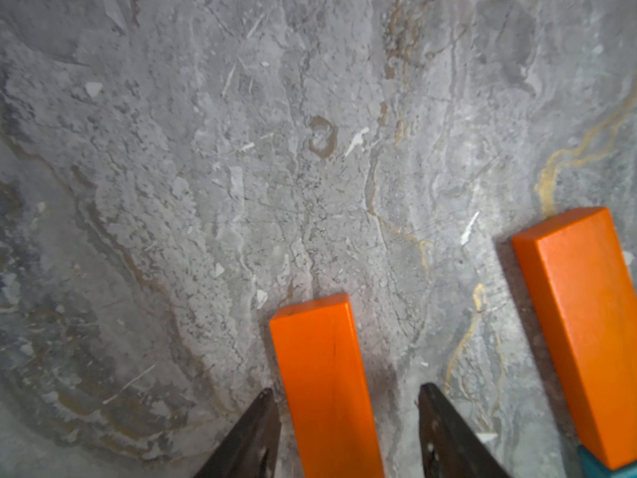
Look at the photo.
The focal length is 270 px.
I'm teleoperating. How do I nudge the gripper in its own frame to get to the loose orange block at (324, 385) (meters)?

Left: 0.009 m, up: 0.003 m and forward: 0.002 m

